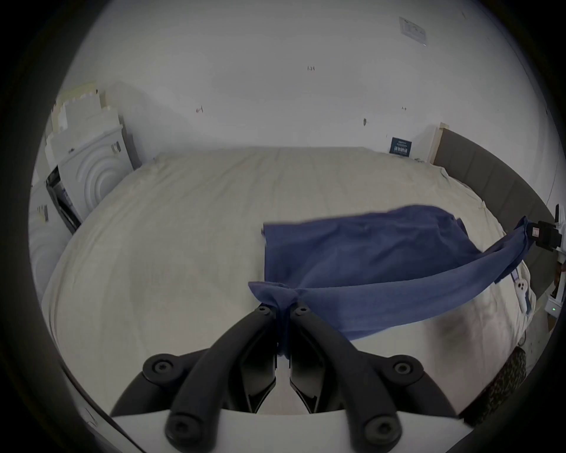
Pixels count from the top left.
<question>Work out which of pixel x=302, y=195 and pixel x=354, y=118 is closer to the camera.</question>
<answer>pixel x=302, y=195</answer>
<question>Work out which of pixel x=206, y=250 and pixel x=183, y=283 is closer to the camera.</question>
<answer>pixel x=183, y=283</answer>
<question>Work out which of pixel x=234, y=299 and pixel x=294, y=193 is closer to the camera.</question>
<answer>pixel x=234, y=299</answer>
<question>What's the range from the camera to pixel x=183, y=289 in meters?</question>
<answer>0.244 meters</answer>
